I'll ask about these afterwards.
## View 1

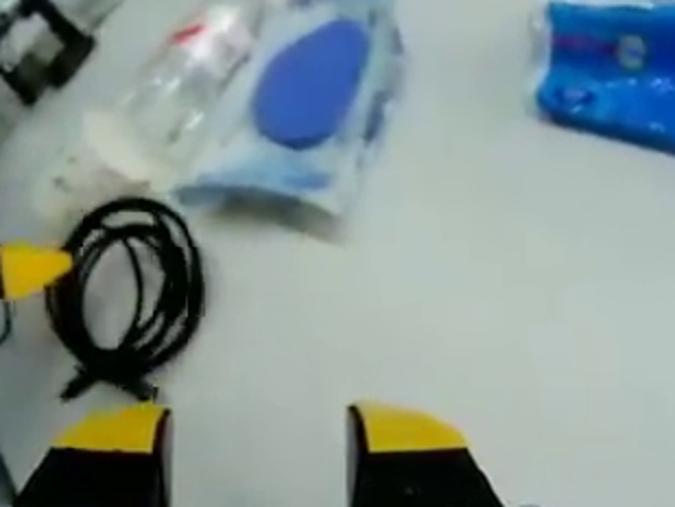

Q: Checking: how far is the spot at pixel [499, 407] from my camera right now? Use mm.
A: It's 161 millimeters away.
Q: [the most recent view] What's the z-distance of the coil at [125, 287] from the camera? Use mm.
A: The camera is 277 millimeters from the coil at [125, 287].
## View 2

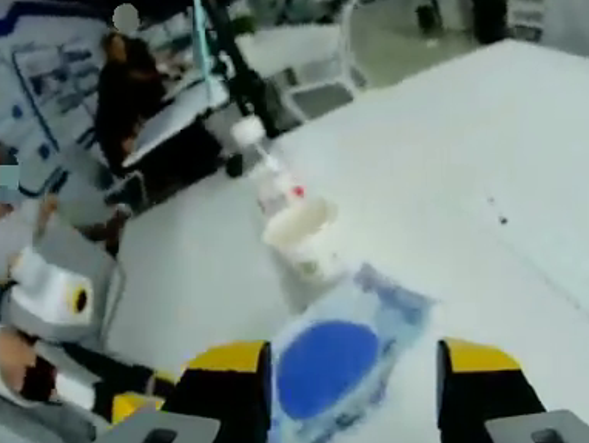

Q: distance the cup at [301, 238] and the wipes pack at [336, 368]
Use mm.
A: Best guess: 127 millimeters.
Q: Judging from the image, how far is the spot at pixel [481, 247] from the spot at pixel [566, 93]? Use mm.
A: approx 424 millimeters
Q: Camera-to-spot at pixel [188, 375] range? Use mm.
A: Close to 83 millimeters.
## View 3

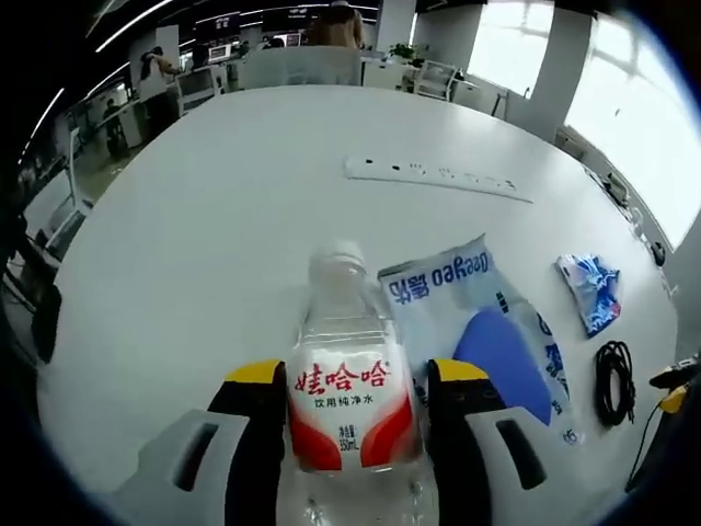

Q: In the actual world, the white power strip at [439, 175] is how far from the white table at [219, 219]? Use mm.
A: That's roughly 255 millimeters.
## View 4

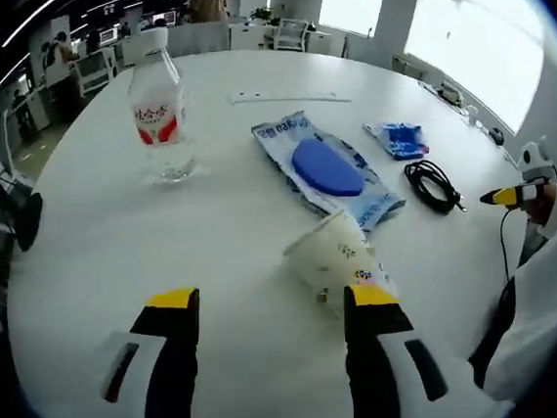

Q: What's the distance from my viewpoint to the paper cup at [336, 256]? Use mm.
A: The depth is 137 millimeters.
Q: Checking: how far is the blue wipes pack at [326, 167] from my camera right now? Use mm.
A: Roughly 258 millimeters from the viewpoint.
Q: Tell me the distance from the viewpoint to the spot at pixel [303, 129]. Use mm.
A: Maybe 304 millimeters.
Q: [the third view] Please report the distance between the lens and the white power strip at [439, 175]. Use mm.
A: It's 268 millimeters away.
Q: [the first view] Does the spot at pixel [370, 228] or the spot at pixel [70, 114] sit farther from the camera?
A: My answer is the spot at pixel [70, 114].
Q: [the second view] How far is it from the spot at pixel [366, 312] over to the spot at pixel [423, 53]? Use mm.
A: Best guess: 3407 millimeters.
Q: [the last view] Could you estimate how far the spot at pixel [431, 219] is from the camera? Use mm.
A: I'd estimate 242 millimeters.
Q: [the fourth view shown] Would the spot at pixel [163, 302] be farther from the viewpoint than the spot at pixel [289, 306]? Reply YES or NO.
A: NO.
